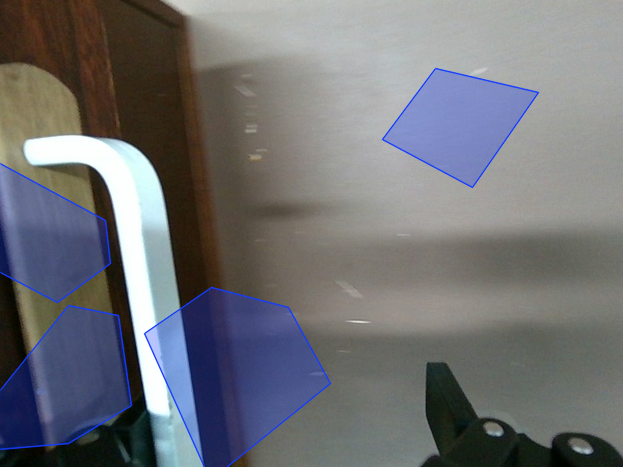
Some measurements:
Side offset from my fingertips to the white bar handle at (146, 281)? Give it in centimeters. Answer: Left by 4.1 centimetres.
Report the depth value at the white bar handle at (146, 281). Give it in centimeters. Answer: Approx. 11.0 centimetres.
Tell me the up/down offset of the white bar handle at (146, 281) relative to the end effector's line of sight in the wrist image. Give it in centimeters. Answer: Up by 5.1 centimetres.
